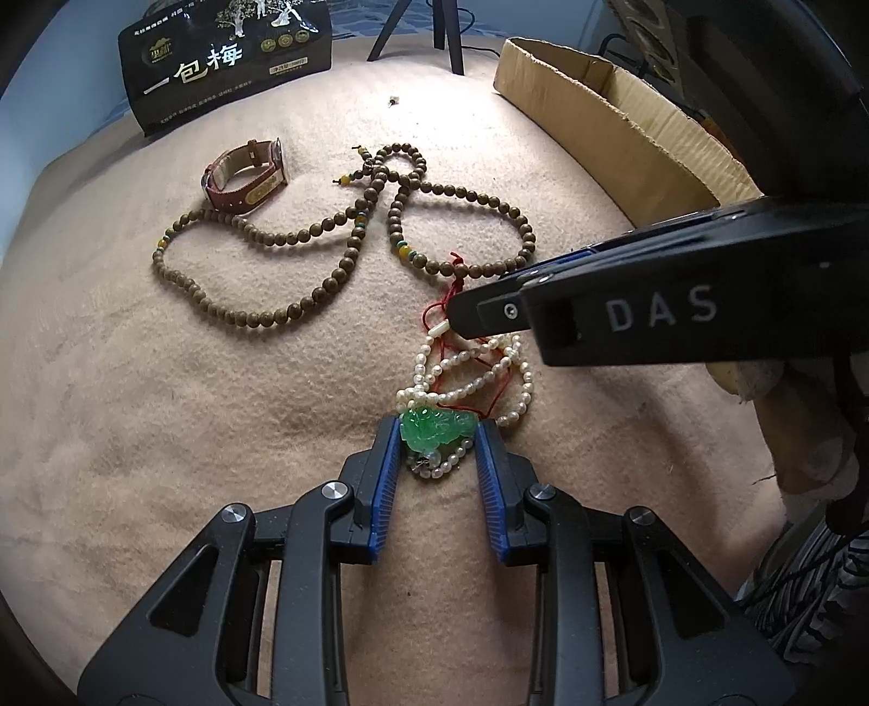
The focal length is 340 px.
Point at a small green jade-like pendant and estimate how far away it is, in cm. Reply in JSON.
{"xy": [427, 427], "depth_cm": 11.9}
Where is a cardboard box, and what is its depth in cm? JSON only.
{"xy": [653, 158], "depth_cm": 14.7}
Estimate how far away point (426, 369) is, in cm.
13.3
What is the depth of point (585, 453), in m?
0.124
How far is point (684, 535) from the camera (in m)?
0.109
